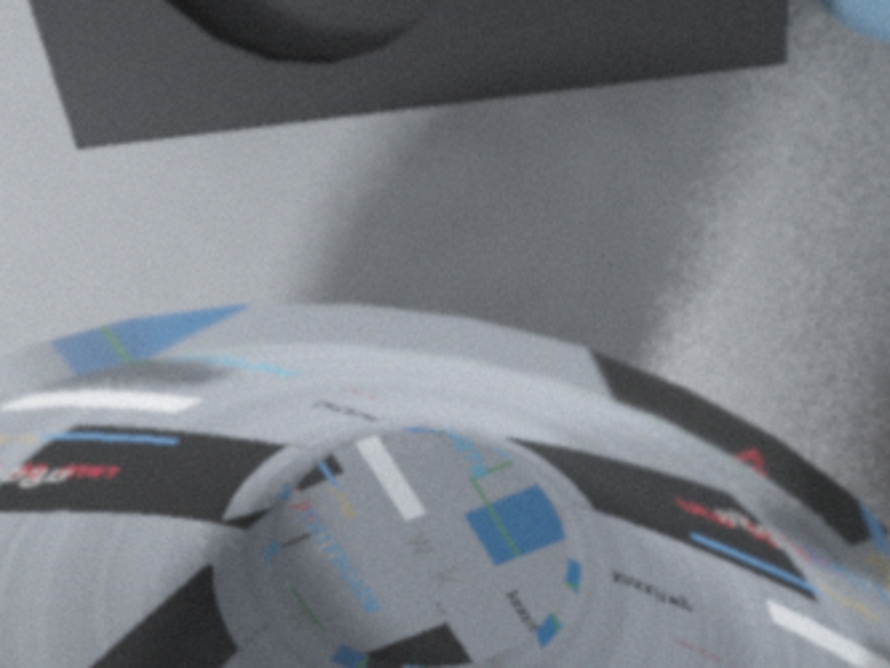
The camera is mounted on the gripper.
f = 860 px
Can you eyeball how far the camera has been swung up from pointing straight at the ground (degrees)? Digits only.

23

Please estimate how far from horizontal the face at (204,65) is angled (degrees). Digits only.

0

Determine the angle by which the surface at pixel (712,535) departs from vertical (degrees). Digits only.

35

